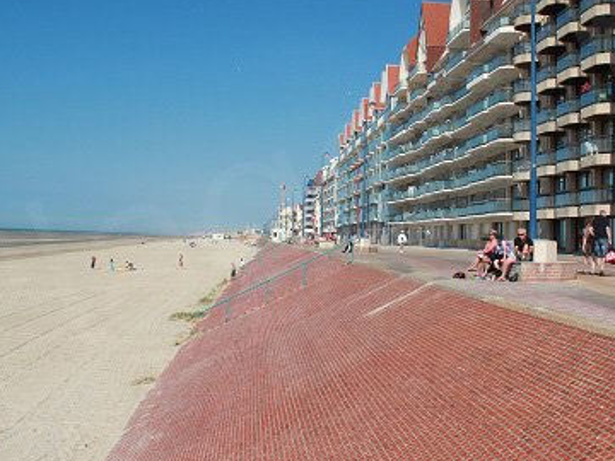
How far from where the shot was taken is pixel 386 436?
28.0 feet

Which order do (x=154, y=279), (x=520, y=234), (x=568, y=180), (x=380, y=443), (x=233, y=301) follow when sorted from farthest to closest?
1. (x=154, y=279)
2. (x=568, y=180)
3. (x=233, y=301)
4. (x=520, y=234)
5. (x=380, y=443)

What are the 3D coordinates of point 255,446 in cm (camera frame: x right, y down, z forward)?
(-72, 306, 1048)

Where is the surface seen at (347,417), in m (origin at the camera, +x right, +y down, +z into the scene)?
(0.55, 2.52, 9.82)

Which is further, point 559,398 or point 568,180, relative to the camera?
point 568,180

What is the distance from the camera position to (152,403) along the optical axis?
17.0 meters

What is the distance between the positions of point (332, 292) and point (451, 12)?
168ft

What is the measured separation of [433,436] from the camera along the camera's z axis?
7929 millimetres

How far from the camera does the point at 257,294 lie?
3459 centimetres

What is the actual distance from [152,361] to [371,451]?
51.4ft

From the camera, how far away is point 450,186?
6373cm

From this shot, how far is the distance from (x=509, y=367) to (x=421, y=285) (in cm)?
677

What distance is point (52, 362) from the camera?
22.3m

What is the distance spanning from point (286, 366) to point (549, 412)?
8.42 metres

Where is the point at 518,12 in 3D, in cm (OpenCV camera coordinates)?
(1440, -1487, 4757)

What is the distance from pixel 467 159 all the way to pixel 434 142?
860 cm

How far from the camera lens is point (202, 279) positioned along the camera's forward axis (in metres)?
59.9

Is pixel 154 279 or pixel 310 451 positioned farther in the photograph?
pixel 154 279

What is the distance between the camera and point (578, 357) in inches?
301

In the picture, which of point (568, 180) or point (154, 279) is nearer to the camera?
point (568, 180)

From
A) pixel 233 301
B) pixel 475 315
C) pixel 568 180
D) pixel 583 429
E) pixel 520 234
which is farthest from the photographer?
pixel 568 180

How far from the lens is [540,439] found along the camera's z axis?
6616 millimetres

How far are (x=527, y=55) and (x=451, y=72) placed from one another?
51.1ft
